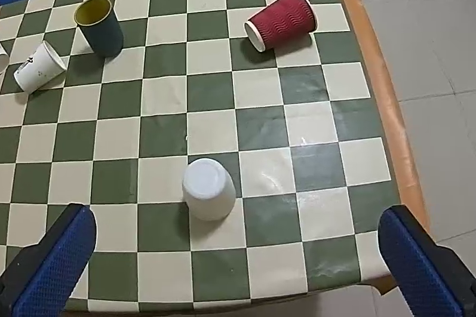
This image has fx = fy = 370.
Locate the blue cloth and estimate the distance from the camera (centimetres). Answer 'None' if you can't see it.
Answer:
None
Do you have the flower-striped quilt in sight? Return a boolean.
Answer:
false
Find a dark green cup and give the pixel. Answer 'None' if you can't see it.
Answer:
[100, 25]
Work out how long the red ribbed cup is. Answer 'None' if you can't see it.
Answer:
13.3 cm
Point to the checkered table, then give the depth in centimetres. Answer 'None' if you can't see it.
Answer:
[179, 118], 65.2 cm
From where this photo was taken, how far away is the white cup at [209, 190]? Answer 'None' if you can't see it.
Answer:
49.1 cm
